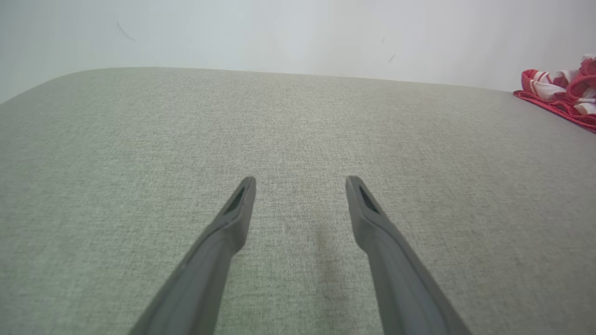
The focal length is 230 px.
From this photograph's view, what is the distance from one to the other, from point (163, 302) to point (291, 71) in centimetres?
49.9

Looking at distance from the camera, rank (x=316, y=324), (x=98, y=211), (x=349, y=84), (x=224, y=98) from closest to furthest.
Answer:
(x=316, y=324) < (x=98, y=211) < (x=224, y=98) < (x=349, y=84)

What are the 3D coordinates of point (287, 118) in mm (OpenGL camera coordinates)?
(-7, 39, -210)

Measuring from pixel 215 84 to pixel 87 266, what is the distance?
0.22m

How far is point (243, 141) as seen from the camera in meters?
0.18

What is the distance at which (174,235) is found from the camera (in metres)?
0.12

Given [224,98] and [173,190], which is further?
[224,98]

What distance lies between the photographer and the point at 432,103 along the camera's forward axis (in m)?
0.27

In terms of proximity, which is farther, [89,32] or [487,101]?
[89,32]

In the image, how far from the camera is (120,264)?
0.11 meters

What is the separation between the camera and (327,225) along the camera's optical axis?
130 millimetres

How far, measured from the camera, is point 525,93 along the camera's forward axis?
345 mm

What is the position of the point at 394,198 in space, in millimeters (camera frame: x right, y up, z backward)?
(65, -25, -148)

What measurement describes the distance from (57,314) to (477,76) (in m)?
0.76

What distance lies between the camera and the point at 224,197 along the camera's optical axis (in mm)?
139

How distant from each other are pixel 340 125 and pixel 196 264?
0.17m

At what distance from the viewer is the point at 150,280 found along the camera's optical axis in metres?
0.10

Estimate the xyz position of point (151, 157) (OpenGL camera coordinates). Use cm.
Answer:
(-10.2, 0.3, -16.2)

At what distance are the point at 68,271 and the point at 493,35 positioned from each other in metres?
0.75

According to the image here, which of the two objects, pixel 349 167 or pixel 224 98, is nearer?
pixel 349 167

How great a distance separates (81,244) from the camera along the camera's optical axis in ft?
0.37

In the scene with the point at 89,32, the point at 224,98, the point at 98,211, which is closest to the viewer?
the point at 98,211

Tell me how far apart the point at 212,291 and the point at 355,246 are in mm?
81
